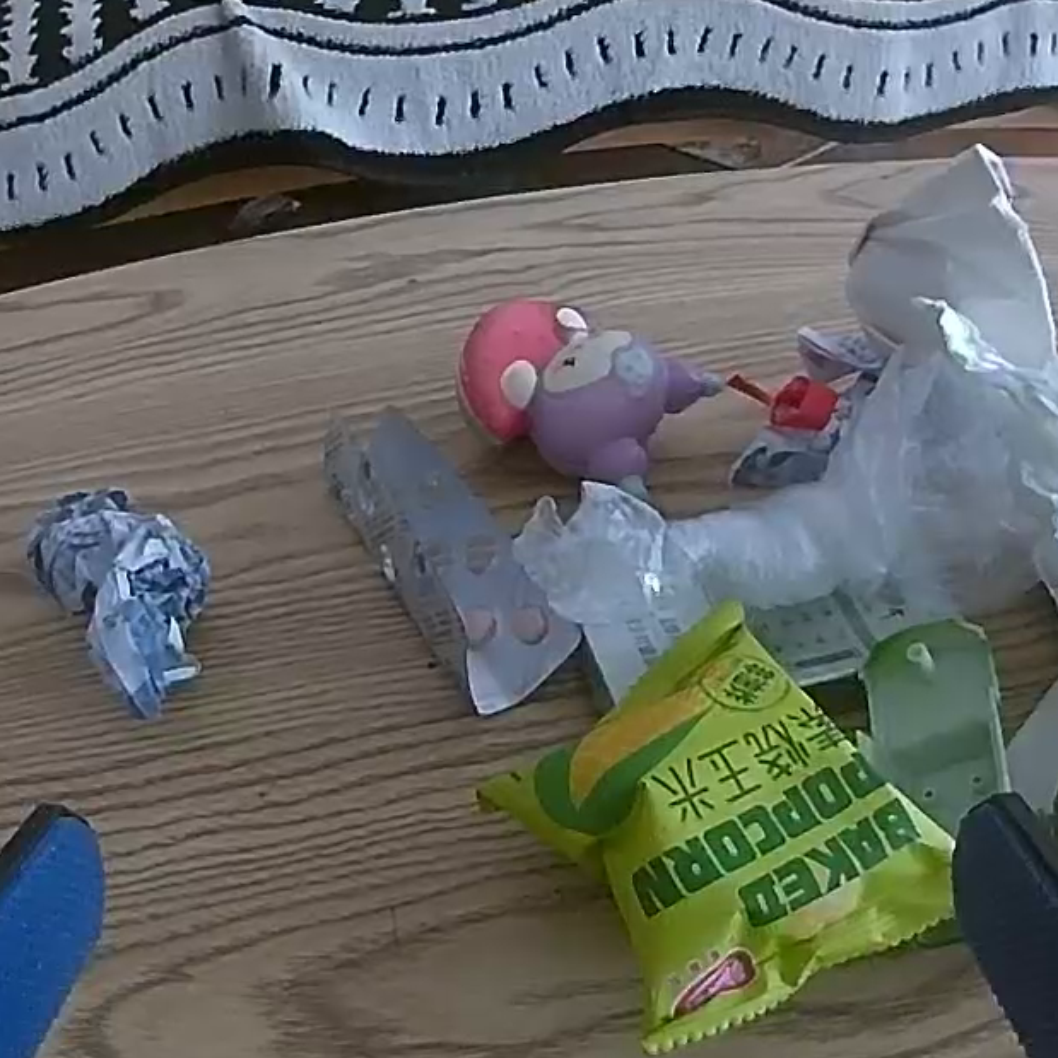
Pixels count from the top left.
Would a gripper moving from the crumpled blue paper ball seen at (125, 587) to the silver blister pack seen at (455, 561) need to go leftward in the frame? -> no
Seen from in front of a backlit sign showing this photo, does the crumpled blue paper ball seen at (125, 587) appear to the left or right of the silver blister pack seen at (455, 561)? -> left
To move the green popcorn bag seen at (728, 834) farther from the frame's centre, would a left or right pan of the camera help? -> left
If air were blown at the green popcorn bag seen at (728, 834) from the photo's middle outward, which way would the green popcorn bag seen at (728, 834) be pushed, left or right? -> right
